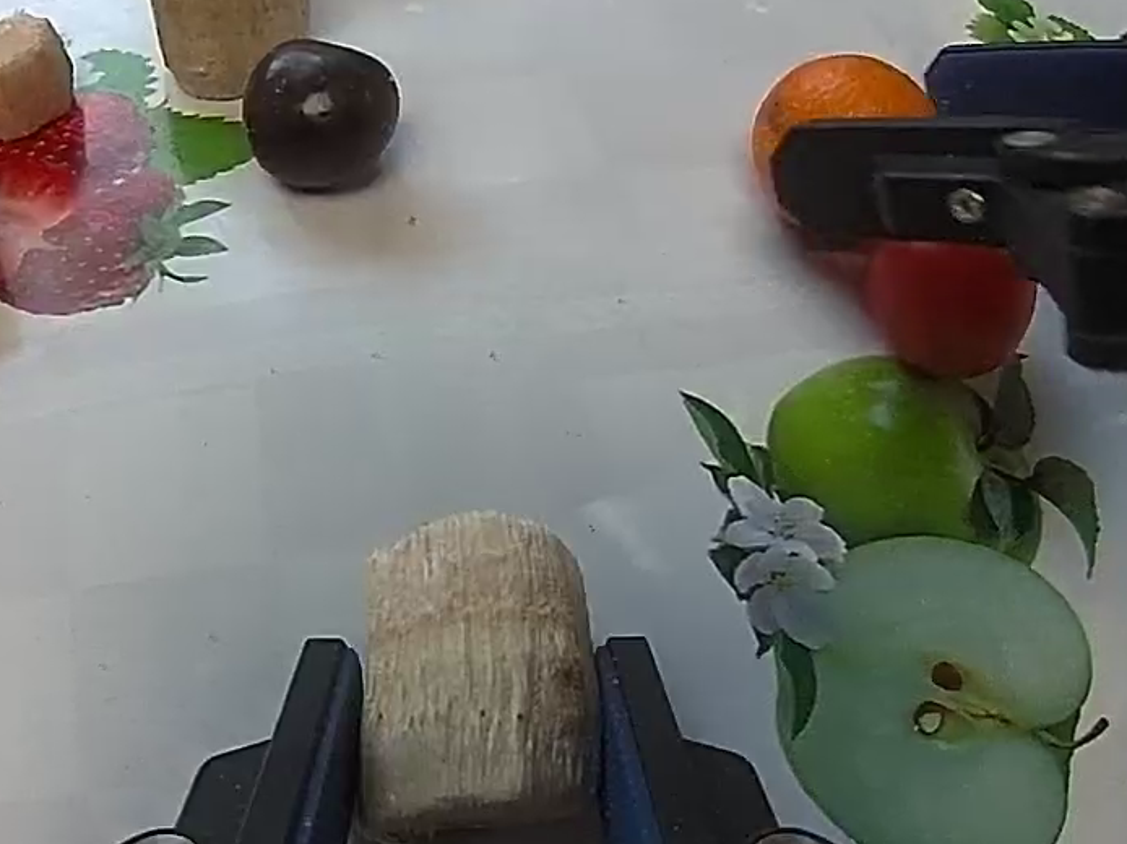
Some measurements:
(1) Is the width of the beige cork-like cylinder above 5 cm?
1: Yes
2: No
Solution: 2
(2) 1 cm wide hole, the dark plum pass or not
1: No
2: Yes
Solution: 1
